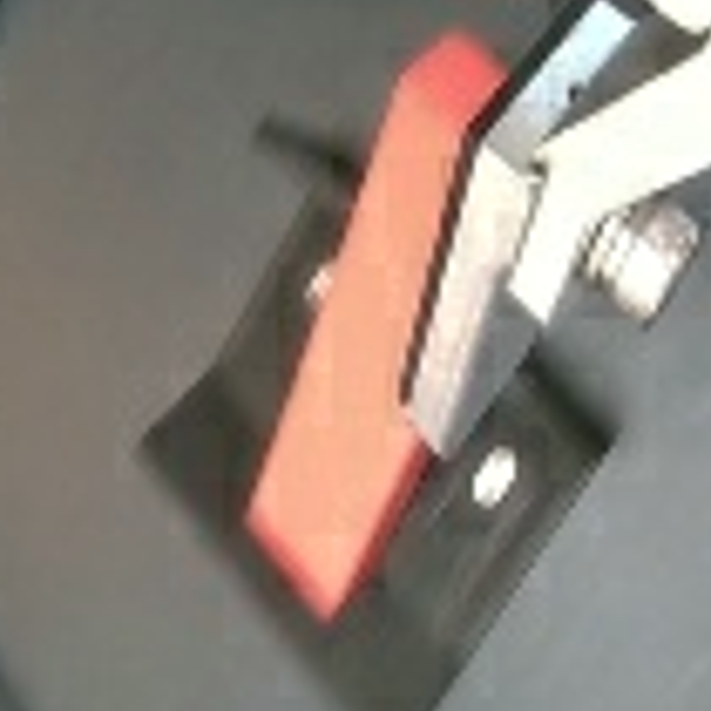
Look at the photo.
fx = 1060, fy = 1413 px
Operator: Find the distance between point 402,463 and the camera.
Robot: Estimated at 31.4 centimetres.
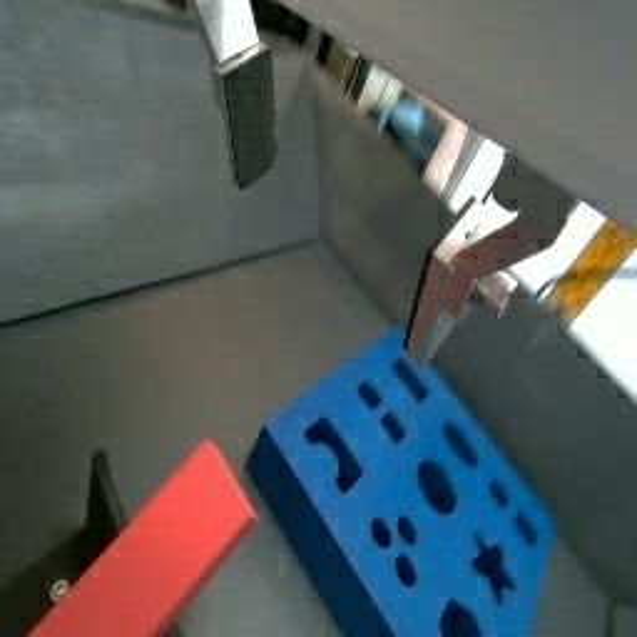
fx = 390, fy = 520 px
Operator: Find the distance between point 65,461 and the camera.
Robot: Estimated at 28.1 centimetres.
